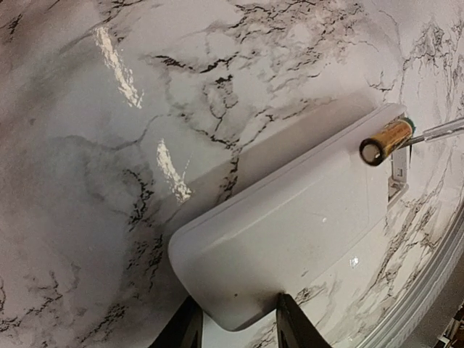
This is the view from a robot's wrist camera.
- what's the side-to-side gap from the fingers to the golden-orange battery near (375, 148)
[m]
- 0.053 m to the right
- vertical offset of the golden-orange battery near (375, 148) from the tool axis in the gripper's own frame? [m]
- 0.063 m up
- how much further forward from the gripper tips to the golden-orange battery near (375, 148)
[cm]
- roughly 1.9 cm
